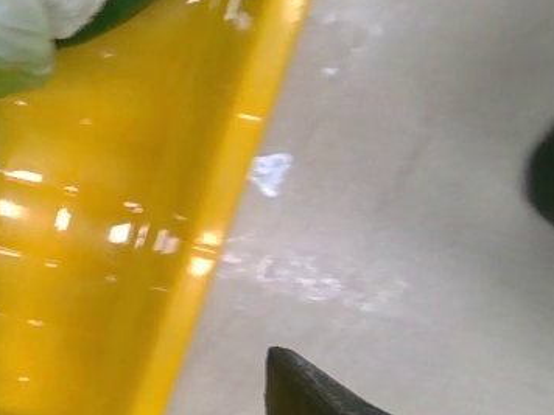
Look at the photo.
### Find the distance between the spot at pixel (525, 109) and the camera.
Approx. 27.1 cm

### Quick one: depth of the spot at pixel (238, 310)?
Approx. 27.3 cm

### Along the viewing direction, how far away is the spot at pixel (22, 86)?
Approx. 17.1 cm

